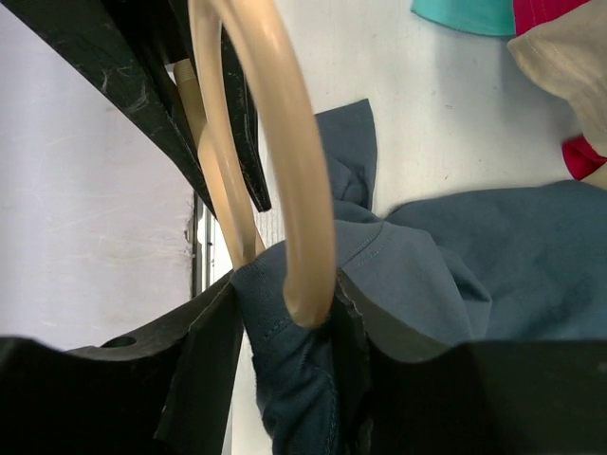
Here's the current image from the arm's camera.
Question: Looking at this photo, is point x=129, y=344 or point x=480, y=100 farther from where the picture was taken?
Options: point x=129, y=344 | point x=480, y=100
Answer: point x=480, y=100

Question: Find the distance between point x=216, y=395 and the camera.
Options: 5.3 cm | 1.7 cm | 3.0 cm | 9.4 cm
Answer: 9.4 cm

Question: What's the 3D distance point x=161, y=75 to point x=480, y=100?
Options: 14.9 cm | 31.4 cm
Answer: 31.4 cm

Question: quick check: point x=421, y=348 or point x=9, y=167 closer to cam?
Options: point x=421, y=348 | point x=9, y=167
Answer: point x=421, y=348

